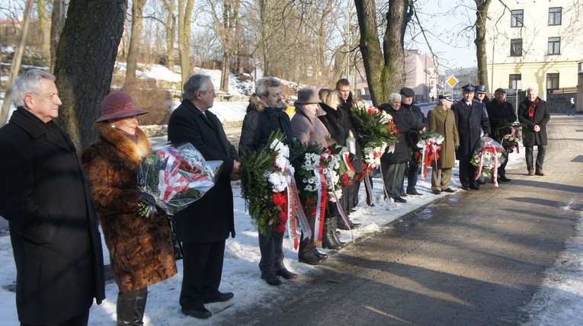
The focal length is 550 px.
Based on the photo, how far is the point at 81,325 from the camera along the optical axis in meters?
3.56

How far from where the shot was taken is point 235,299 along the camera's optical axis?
5242 mm

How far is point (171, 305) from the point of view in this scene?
16.6ft

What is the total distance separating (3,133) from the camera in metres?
3.11

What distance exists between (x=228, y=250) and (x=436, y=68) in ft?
37.7

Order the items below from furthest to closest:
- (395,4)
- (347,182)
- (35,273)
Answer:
1. (395,4)
2. (347,182)
3. (35,273)

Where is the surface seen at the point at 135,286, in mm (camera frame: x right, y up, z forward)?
(-1132, -897, 3973)

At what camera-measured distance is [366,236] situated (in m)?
7.71

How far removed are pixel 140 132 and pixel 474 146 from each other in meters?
8.67

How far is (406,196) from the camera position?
10633 mm

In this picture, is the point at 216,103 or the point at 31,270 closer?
the point at 31,270

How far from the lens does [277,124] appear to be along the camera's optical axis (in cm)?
577

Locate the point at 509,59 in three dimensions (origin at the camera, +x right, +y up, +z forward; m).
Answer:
(22.44, 10.63, 56.47)

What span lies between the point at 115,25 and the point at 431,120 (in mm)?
6792

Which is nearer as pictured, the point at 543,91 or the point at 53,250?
the point at 53,250

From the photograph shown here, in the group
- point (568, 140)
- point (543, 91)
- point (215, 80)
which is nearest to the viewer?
point (568, 140)

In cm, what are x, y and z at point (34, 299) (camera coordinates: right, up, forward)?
(-151, -81, 323)

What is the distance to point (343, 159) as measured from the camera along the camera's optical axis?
6.50 m

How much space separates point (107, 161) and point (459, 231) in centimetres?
566

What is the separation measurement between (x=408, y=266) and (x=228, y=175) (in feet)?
8.66

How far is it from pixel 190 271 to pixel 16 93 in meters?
2.20

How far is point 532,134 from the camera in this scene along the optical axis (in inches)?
496
